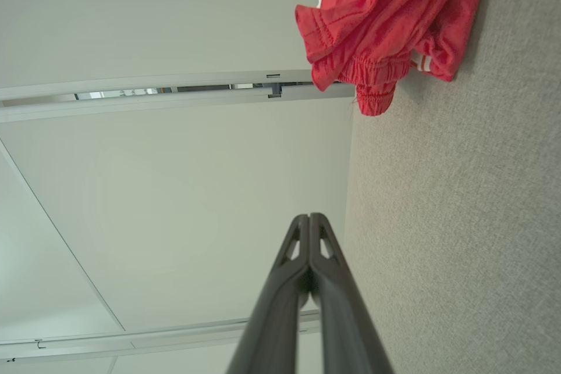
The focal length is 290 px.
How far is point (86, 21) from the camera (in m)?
0.600
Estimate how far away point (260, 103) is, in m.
0.790
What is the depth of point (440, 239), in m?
0.224
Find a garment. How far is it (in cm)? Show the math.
Position in the image: (366, 29)
Edges: (306, 53), (462, 53)
Size in the image = 462 - 306 = 156 px
Actual size ≈ 9.4 cm
Distance from the camera = focal length × actual size / size in the image = 290 × 9.4 / 156 = 17.5 cm
